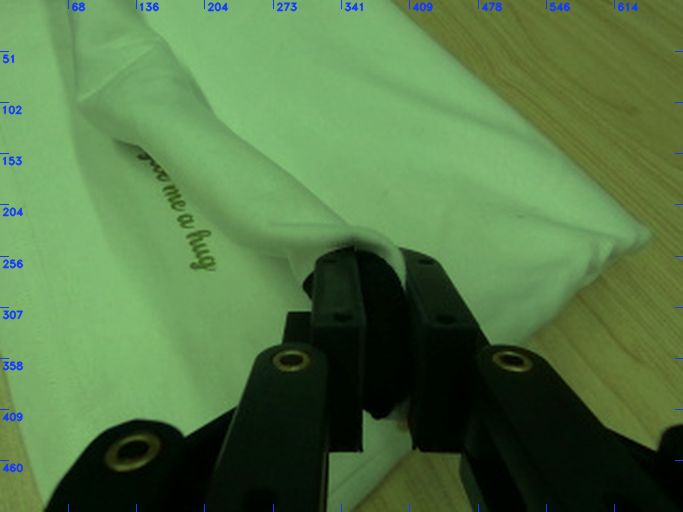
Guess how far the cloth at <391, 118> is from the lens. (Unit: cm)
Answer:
Depth: 19.8 cm.
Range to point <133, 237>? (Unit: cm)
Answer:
I'd estimate 16.8 cm.
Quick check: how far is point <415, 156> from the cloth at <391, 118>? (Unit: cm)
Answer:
~2.3 cm
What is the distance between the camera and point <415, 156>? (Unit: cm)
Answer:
Its depth is about 18.8 cm.
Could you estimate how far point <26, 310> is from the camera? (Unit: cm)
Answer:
Its depth is about 15.2 cm.
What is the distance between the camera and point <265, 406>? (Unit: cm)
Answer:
The camera is 6.1 cm from point <265, 406>.
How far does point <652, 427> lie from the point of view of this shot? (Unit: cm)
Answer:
It's about 14.7 cm away.
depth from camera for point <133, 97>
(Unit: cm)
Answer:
Roughly 16.2 cm from the viewpoint.
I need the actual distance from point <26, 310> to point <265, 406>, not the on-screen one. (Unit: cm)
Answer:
The distance is about 13.2 cm.
